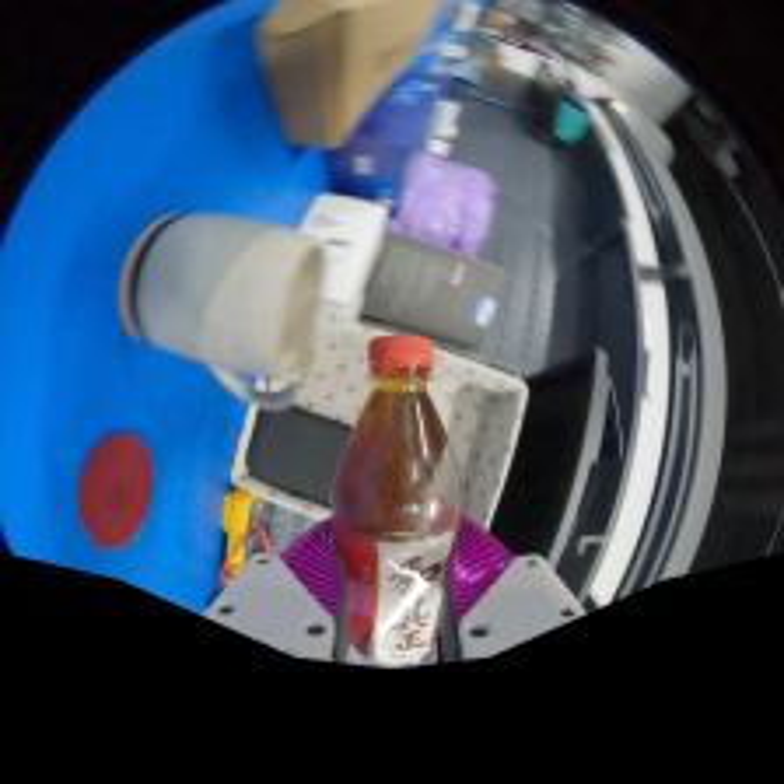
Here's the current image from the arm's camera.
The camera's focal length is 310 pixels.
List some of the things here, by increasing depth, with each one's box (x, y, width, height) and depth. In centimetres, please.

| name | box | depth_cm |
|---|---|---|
| ceramic mug | [119, 214, 203, 196] | 10.4 |
| white box | [301, 192, 87, 126] | 32.9 |
| yellow tool | [220, 490, 36, 91] | 32.9 |
| purple plastic package | [388, 154, 109, 102] | 42.8 |
| dark gray box | [364, 231, 140, 119] | 43.3 |

